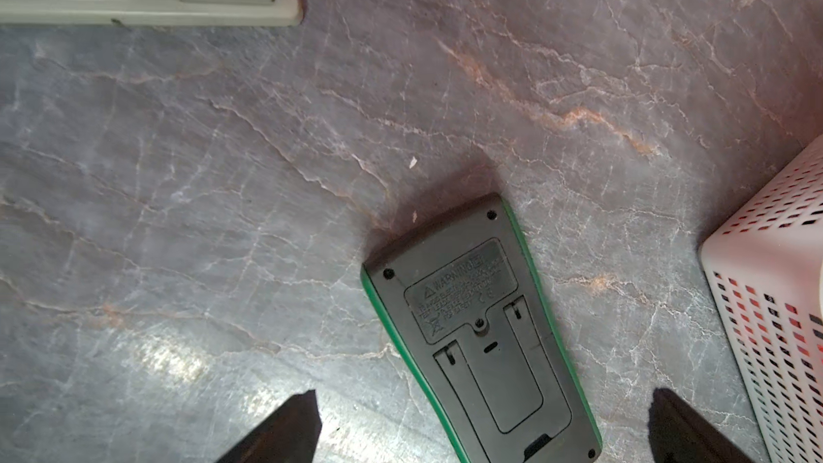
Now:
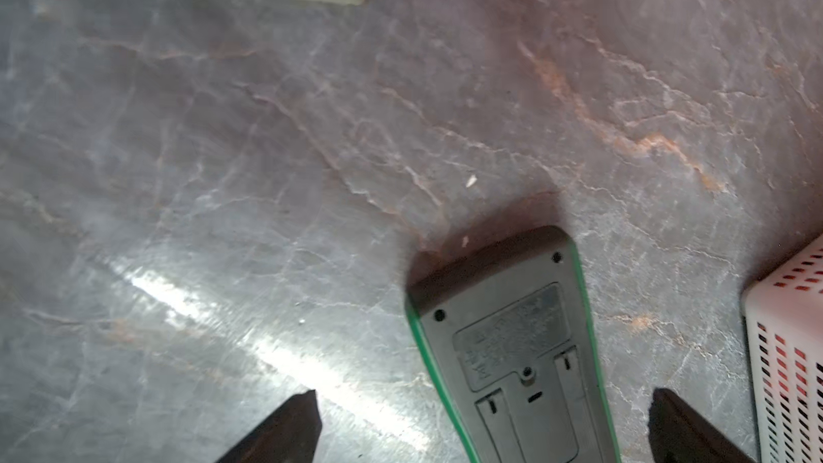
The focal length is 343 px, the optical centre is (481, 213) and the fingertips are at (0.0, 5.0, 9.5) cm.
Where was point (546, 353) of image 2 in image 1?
[495, 305]
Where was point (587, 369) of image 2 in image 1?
[538, 318]
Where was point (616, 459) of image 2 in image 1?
[584, 407]
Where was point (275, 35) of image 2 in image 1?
[228, 56]
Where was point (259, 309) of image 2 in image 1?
[231, 289]
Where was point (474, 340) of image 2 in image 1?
[424, 295]
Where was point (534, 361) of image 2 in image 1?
[484, 312]
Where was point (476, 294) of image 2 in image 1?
[420, 251]
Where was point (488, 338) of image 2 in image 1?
[437, 293]
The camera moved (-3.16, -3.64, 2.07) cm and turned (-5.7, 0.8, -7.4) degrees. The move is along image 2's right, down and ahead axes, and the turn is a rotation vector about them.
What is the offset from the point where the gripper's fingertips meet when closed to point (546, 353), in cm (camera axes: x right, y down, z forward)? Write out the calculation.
Match in image 1: (495, 305)
Lens distortion: small
Corrected for the turn = (495, 305) rotated by (5.7, -0.8, 7.4) degrees = (480, 270)
Disparity in y = 270 − 353 = -83 px
Pixels from centre = 270 − 213 = 57 px
Depth = (focal length × move down − pixels from centre × move ahead) / disparity = (343 × (-3.64) − 57 × 2.07) / (-83) = (-1248.52 − 117.99) / (-83) = -1366.51 / (-83) = 16.5 cm
Right of the camera ≈ 3.1 cm
Down from the camera ≈ 6.3 cm
Offset = (right, down, depth) − fingertips = (3.1, 6.3, 16.5) − (0.0, 5.0, 9.5) = (3.1, 1.3, 7.0) cm
Between the fingers? no
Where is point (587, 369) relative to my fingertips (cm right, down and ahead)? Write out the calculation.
Match in image 1: (538, 318)
Lens distortion: small
Corrected for the turn = (538, 318) rotated by (5.7, -0.8, 7.4) degrees = (520, 288)
Disparity in y = 288 − 369 = -81 px
Pixels from centre = 288 − 213 = 75 px
Depth = (focal length × move down − pixels from centre × move ahead) / disparity = (343 × (-3.64) − 75 × 2.07) / (-81) = (-1248.52 − 155.25) / (-81) = -1403.77 / (-81) = 17.3 cm
Right of the camera ≈ 5.3 cm
Down from the camera ≈ 7.4 cm
Offset = (right, down, depth) − fingertips = (5.3, 7.4, 17.3) − (0.0, 5.0, 9.5) = (5.3, 2.4, 7.8) cm
Between the fingers? no
